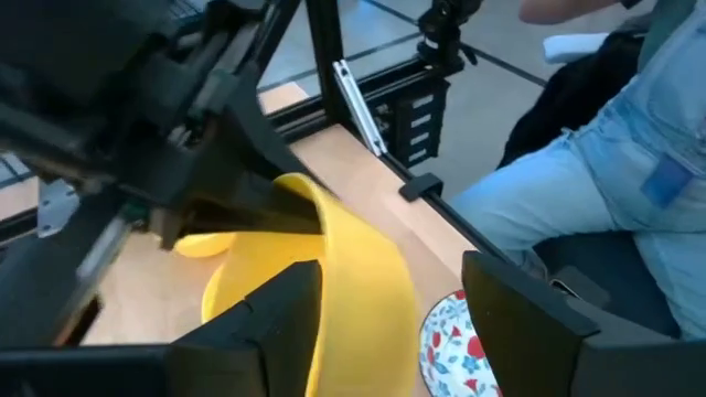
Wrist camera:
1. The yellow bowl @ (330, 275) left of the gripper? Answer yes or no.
Yes.
